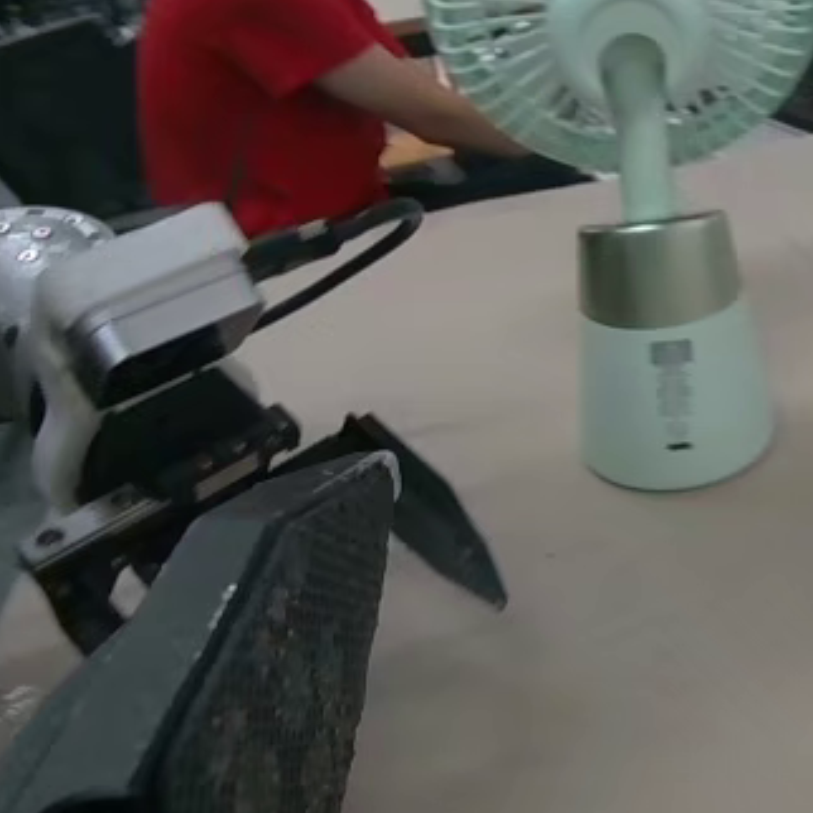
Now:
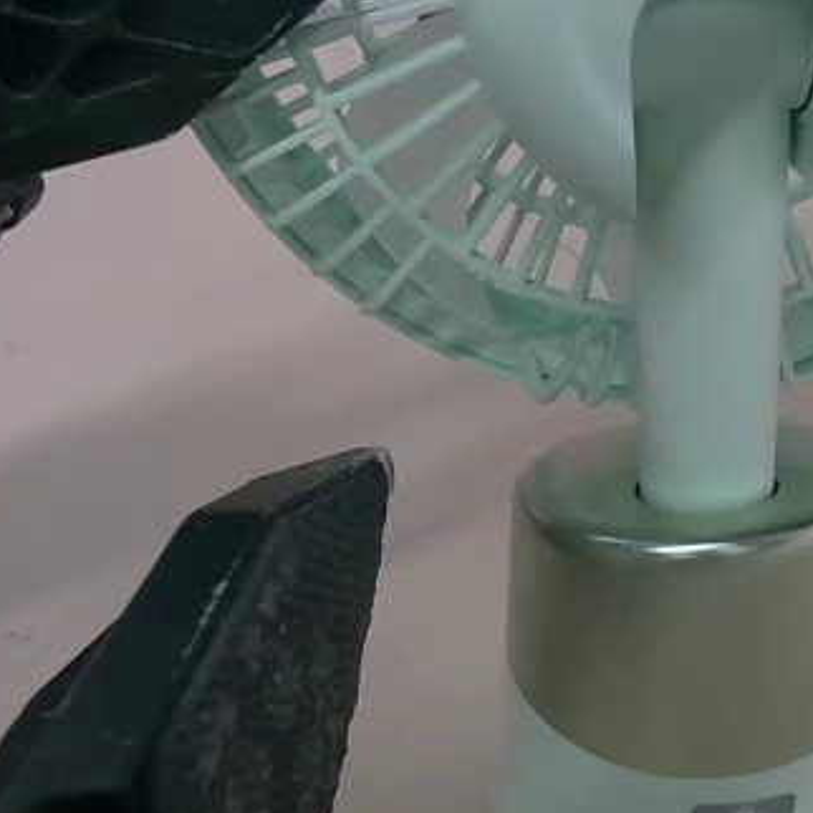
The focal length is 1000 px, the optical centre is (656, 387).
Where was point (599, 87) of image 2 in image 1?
moved
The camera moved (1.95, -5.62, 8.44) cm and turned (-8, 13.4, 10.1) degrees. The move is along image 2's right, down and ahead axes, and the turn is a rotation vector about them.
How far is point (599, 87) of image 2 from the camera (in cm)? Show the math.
In image 1: it moved, so can't triangulate
Depth by eye ≈ 7.6 cm
